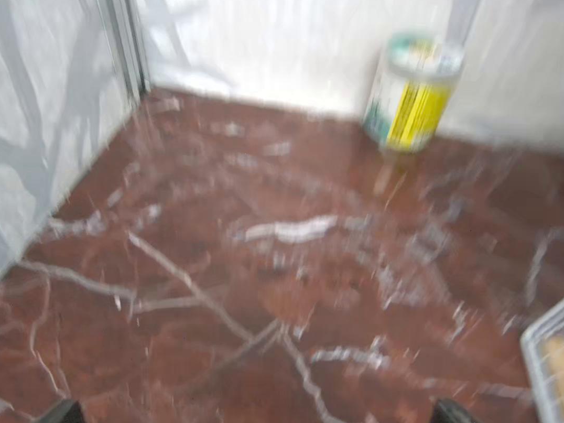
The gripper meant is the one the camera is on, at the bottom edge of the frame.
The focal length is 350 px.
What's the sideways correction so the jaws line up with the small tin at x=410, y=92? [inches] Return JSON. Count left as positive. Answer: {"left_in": -6}
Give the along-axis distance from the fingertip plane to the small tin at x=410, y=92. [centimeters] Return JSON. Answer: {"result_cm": 31}
